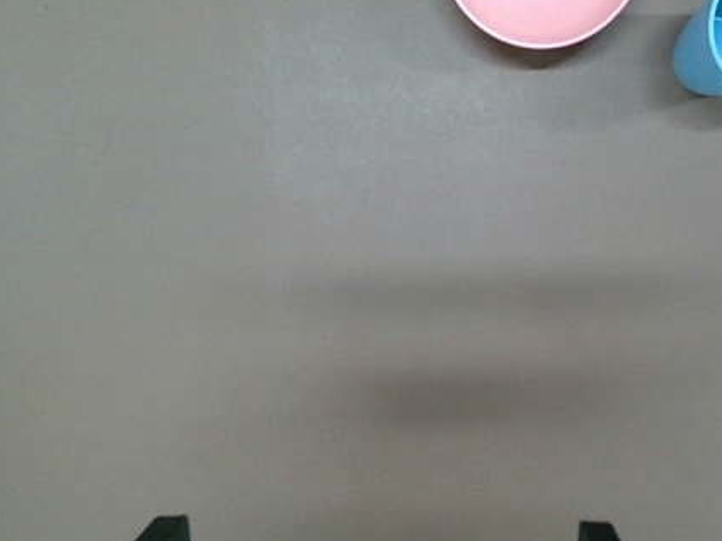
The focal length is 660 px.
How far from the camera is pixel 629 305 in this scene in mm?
496

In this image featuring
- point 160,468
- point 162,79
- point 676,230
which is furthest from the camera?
point 160,468

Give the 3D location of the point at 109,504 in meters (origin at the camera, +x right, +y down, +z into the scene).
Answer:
(-0.211, 0.199, 0.574)

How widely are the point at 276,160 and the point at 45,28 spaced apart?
0.20 metres

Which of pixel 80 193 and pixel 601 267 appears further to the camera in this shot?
pixel 80 193

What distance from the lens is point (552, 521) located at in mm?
526

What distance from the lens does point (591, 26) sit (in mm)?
429

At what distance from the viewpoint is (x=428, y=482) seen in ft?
1.76

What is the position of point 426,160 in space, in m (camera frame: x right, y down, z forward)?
(0.051, -0.083, 0.502)

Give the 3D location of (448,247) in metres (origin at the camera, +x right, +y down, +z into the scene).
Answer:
(0.069, -0.018, 0.508)

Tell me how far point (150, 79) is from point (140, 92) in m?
0.01

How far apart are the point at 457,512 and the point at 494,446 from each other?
0.07m

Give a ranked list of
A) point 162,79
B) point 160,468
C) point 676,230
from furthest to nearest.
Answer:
point 160,468 > point 162,79 > point 676,230

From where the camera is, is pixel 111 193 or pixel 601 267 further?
pixel 111 193

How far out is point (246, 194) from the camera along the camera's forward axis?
52.4 centimetres

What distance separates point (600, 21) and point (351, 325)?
285 mm

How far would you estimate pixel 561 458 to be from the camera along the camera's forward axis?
51.8 centimetres

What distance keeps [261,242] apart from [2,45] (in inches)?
9.57

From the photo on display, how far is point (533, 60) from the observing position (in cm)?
48.3

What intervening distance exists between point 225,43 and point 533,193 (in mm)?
257

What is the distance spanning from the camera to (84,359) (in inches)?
22.01

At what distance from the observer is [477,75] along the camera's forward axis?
489 millimetres

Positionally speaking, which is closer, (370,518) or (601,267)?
(601,267)
